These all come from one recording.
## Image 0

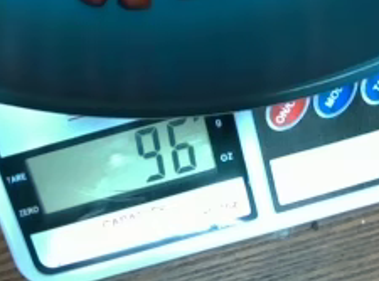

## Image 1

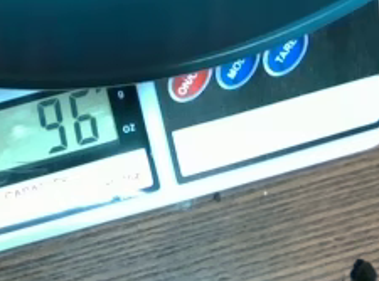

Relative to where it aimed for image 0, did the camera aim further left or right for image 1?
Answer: right
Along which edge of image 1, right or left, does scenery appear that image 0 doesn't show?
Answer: right
